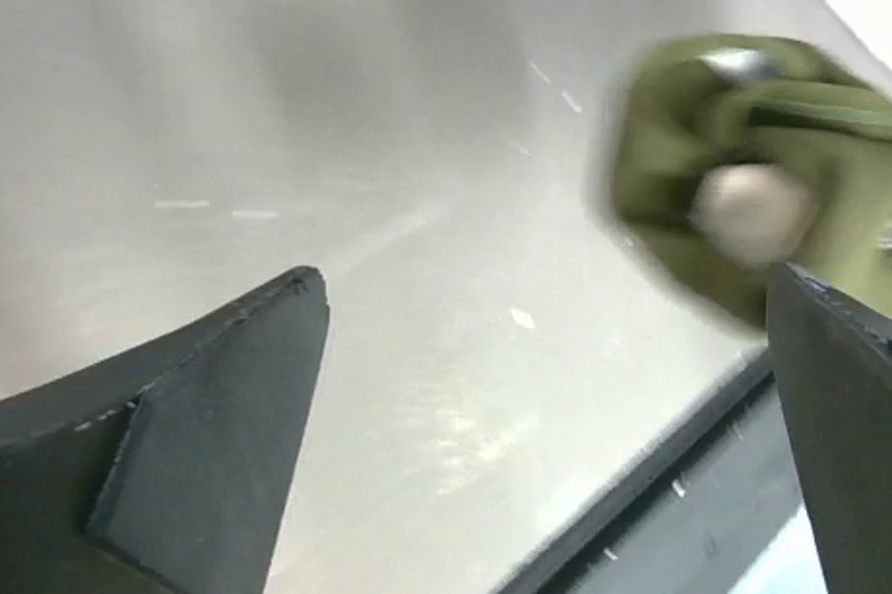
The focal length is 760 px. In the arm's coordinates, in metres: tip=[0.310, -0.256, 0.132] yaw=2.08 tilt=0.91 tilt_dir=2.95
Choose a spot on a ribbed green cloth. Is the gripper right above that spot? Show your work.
Ribbed green cloth: pixel (813, 121)
Spot straight below the gripper: (306, 185)
Offset right in the picture ≈ 0.072 m
Offset up in the picture ≈ 0.028 m
Picture right, in the arm's axes = (cos(yaw), sin(yaw)) = (cos(2.08), sin(2.08)) = (-0.487, 0.873)
Picture up, in the arm's axes = (-sin(yaw), cos(yaw)) = (-0.873, -0.487)
Move = offset right · picture right + offset up · picture up = 0.072 · (-0.487, 0.873) + 0.028 · (-0.873, -0.487) = (-0.060, 0.049) m
Goal = tip + move = (0.310, -0.256) + (-0.060, 0.049) = (0.250, -0.207) m
Length of the move = √((-0.060)² + 0.049²) = 0.077 m
Lined up (within 0.02 m)? 0.077 ≥ 0.02, so no
